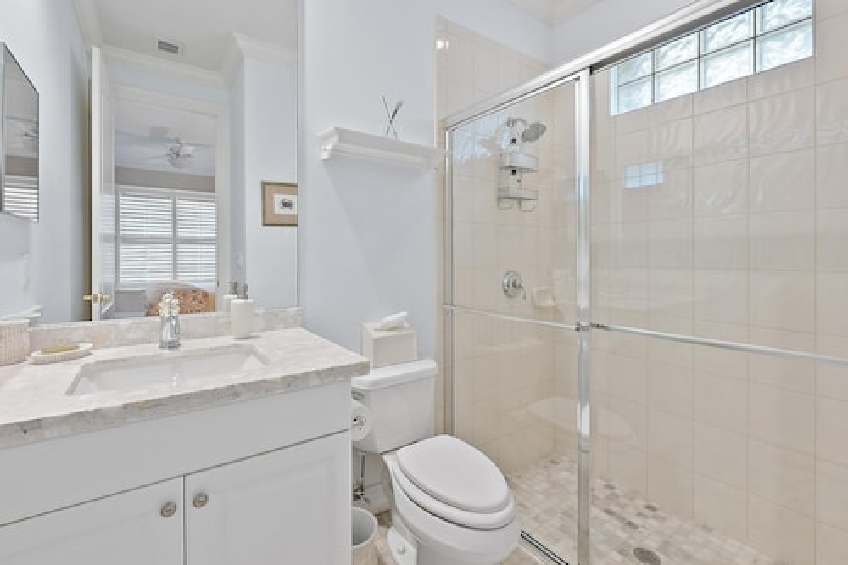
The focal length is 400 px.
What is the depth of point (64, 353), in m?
1.073
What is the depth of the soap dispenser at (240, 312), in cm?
136.0
